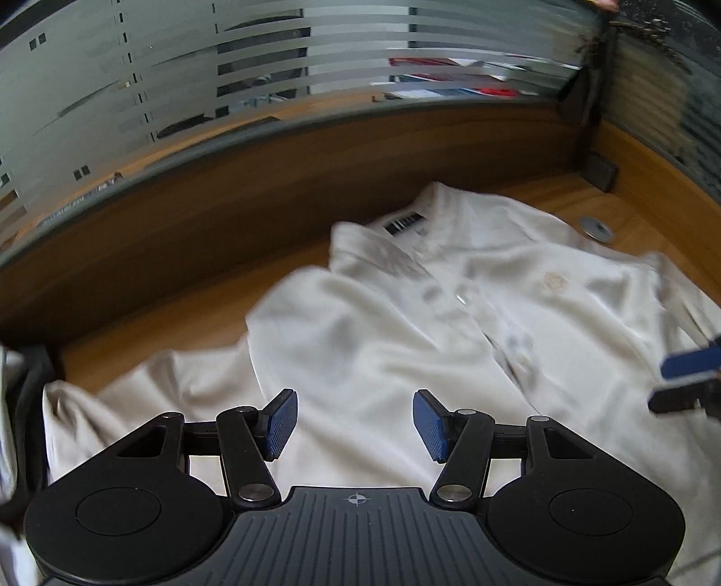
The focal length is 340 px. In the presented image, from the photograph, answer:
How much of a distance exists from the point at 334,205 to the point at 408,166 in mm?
98

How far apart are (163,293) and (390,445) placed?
0.918 feet

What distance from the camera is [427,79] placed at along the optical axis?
308mm

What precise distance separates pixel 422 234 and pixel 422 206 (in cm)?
5.1

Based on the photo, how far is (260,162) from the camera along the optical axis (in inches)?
11.08

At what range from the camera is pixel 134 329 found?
0.952 ft

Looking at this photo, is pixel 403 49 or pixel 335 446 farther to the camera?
pixel 403 49

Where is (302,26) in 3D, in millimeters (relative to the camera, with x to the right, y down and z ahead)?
(-56, -256, 222)

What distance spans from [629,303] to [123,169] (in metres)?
0.53

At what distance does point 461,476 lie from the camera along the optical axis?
0.06 meters

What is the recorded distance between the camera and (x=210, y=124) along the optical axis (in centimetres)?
24.9

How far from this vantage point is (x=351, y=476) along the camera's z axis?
0.21 m

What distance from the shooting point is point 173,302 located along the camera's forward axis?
1.025ft

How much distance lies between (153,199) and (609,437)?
0.46m

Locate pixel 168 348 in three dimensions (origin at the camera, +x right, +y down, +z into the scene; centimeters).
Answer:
(-18.3, 4.0, 27.3)

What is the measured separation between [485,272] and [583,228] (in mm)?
209

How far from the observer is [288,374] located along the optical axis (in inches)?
9.92

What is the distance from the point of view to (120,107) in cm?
19.4

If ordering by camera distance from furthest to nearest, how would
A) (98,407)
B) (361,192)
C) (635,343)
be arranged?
(361,192)
(635,343)
(98,407)

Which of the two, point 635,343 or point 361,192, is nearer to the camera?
point 635,343

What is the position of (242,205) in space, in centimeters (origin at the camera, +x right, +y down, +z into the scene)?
(-12.0, -9.9, 30.3)

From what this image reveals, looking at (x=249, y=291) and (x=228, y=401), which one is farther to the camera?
(x=249, y=291)

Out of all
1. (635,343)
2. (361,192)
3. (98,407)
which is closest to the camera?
(98,407)
